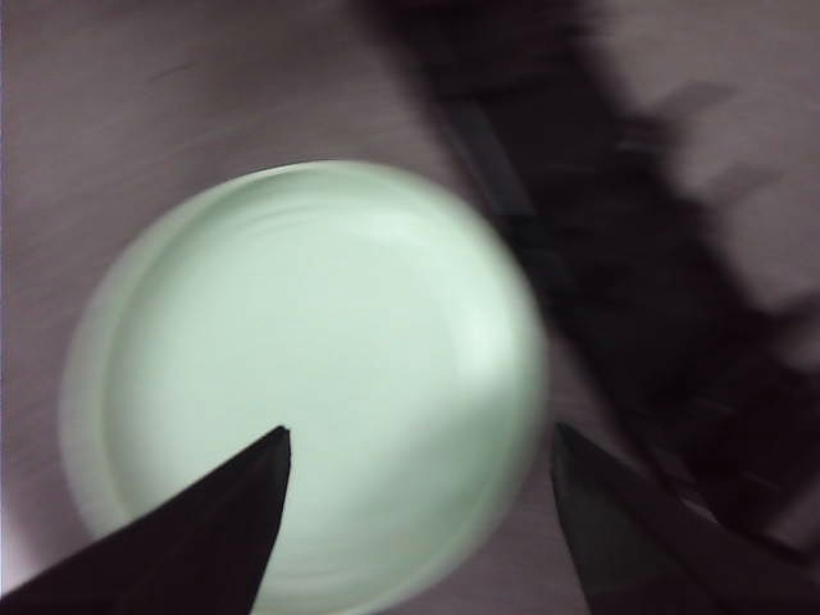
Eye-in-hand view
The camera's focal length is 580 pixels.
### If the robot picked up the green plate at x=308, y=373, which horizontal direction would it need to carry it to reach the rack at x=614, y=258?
right

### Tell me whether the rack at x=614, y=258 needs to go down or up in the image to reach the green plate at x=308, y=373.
down

